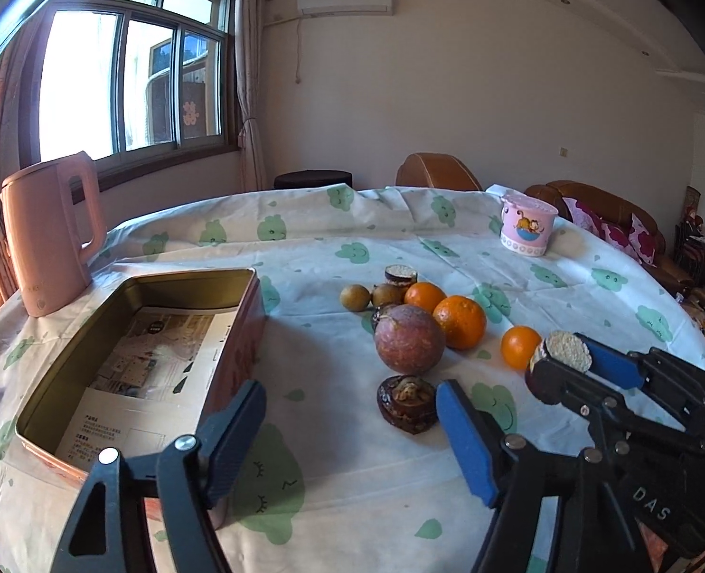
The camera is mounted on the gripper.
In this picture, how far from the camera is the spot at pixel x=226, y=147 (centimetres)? approx. 188.7cm
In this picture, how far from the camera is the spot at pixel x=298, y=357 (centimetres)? approx. 21.0cm
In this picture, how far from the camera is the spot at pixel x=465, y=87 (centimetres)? approx. 194.1cm
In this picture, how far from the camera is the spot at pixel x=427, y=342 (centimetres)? approx. 17.6cm
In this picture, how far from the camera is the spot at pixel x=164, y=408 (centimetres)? approx. 15.6cm
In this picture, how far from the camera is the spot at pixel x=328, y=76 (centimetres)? approx. 200.8cm
